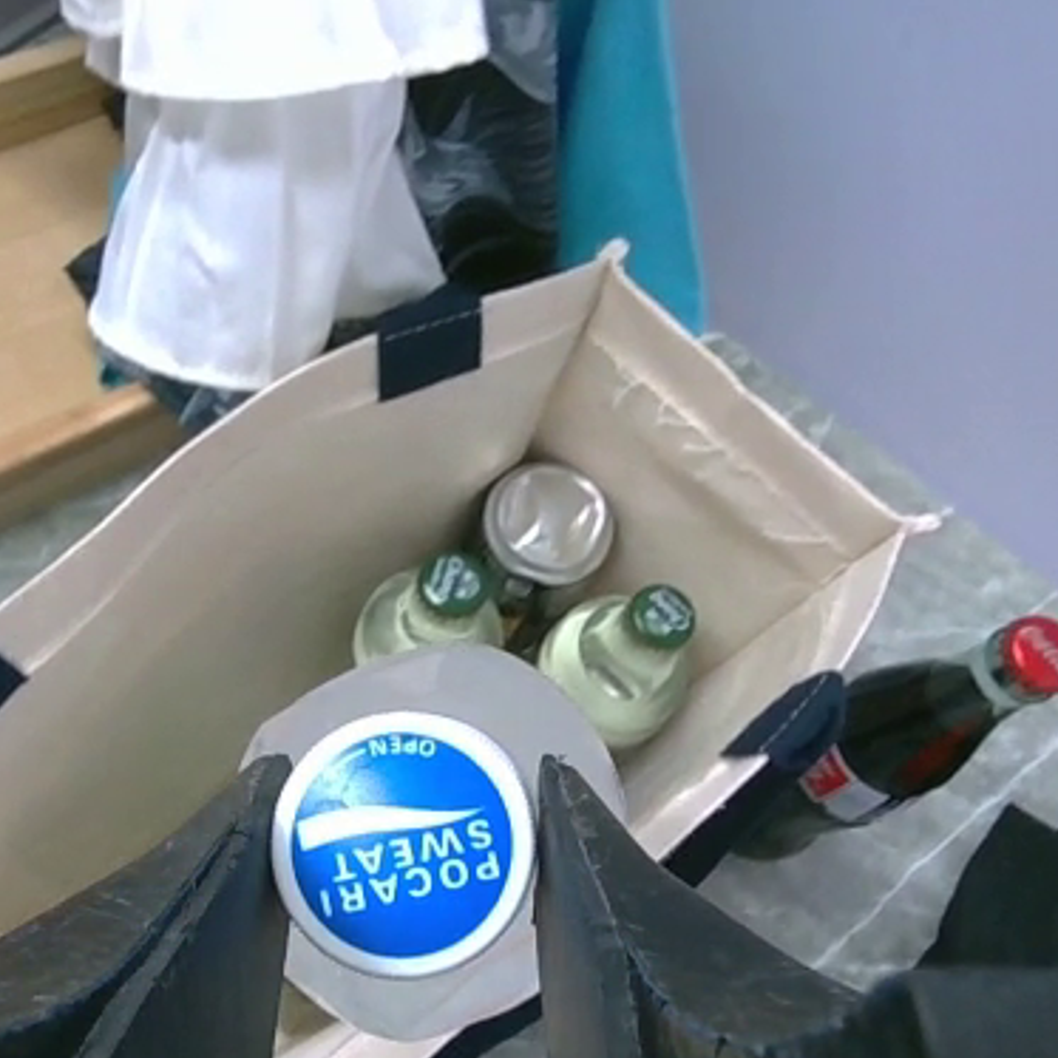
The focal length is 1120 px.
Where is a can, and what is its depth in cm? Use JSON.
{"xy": [546, 511], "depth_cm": 46.5}
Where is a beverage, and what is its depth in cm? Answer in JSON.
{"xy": [401, 846], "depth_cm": 12.0}
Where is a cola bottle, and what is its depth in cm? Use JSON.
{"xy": [928, 716], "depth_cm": 41.4}
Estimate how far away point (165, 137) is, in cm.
32.5
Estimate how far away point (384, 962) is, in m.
0.12
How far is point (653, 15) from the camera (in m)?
0.32
